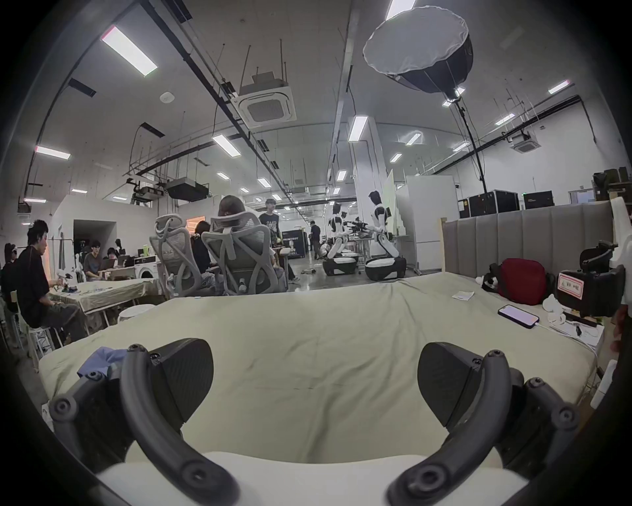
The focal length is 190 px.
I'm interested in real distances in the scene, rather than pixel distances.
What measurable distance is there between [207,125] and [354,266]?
5.520m

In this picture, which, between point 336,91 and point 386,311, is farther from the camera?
point 336,91

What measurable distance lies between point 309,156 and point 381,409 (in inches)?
308.81

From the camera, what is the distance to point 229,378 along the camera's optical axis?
0.346m

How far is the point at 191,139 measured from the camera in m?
4.255

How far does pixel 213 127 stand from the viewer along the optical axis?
401.1cm

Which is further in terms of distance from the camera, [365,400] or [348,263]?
[348,263]

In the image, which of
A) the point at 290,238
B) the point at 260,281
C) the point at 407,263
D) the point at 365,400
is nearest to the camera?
the point at 365,400

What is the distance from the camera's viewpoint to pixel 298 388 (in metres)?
0.321

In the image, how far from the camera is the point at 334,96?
4004mm

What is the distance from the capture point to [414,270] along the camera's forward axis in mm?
3223

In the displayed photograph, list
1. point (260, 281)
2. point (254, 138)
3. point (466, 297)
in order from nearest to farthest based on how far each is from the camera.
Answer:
point (466, 297) < point (260, 281) < point (254, 138)

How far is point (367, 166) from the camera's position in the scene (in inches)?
227.21

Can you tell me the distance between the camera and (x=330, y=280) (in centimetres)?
351.7

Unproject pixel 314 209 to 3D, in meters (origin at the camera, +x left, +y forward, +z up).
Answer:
(0.078, 7.559, 1.813)

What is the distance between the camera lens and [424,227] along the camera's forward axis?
2.927 meters

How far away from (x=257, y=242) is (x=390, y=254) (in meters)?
2.506

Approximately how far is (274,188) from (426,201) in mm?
6320

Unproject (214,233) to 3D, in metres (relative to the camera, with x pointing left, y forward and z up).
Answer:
(0.697, 1.156, 0.135)

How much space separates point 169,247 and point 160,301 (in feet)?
3.079

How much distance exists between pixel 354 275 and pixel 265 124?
3565 mm

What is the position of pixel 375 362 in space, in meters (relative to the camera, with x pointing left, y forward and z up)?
(-0.139, 0.382, -0.258)

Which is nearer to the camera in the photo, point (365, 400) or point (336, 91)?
point (365, 400)
